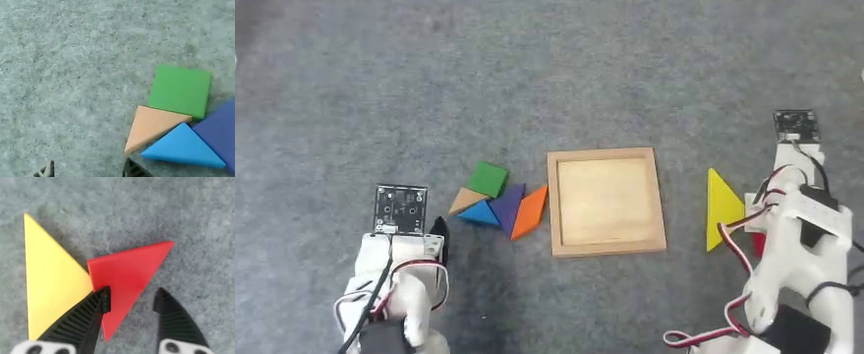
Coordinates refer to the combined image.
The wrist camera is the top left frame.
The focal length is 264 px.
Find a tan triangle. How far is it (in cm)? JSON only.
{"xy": [153, 126], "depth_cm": 16.1}
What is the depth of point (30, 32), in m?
0.224
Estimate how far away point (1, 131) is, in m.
0.193
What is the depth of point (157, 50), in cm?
19.2
